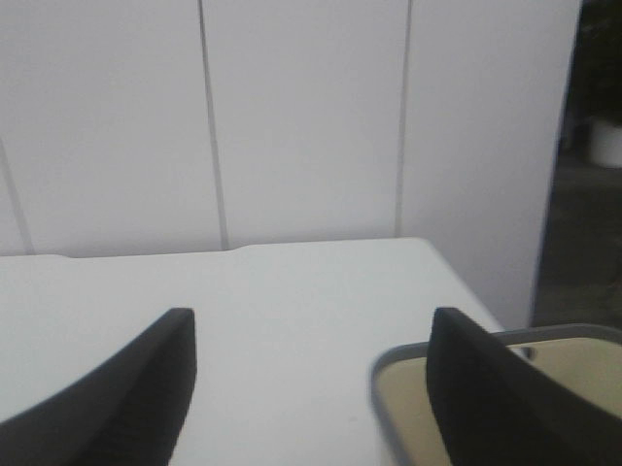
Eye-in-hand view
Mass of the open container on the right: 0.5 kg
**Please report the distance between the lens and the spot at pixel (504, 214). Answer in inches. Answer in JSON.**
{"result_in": 43.0}

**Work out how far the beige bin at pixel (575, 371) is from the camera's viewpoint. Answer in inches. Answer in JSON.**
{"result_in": 18.0}

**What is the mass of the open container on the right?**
0.5 kg

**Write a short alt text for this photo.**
Gripper over a white table beside a bin

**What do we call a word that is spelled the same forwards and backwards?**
A word spelled the same in both directions is called a palindrome.

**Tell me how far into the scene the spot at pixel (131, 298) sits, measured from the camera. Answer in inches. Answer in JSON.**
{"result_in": 31.1}

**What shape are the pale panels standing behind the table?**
Flat and rectangular

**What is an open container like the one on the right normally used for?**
Holding or storing things

